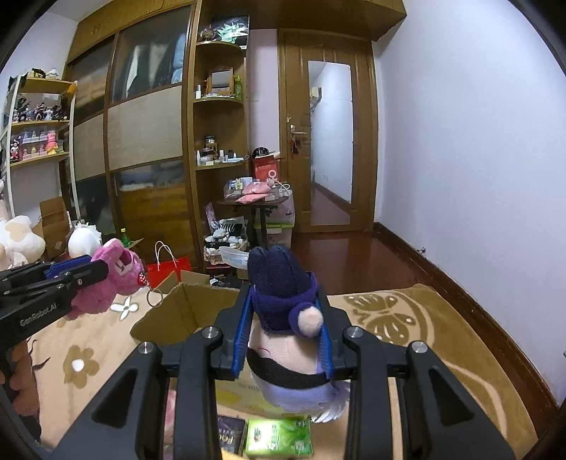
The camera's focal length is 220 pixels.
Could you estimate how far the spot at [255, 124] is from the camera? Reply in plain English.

Looking through the camera, the spot at [255, 124] is about 1.67 m away.

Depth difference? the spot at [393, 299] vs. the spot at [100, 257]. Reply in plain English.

The distance from the camera to the spot at [393, 299] exceeds that to the spot at [100, 257] by 0.28 m.

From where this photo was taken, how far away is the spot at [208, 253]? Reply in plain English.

The depth of the spot at [208, 253] is 1.28 m.

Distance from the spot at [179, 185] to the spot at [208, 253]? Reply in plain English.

Measured point to point, the spot at [208, 253] and the spot at [179, 185] are 0.51 m apart.

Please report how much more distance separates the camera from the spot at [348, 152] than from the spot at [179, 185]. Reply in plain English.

The depth of the spot at [348, 152] exceeds that of the spot at [179, 185] by 0.51 m.

